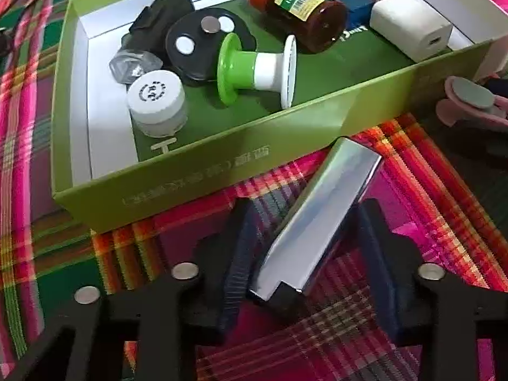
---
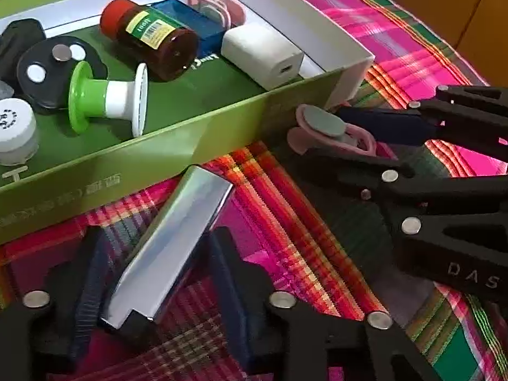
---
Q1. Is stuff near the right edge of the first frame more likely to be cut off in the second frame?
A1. no

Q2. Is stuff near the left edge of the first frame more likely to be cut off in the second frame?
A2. yes

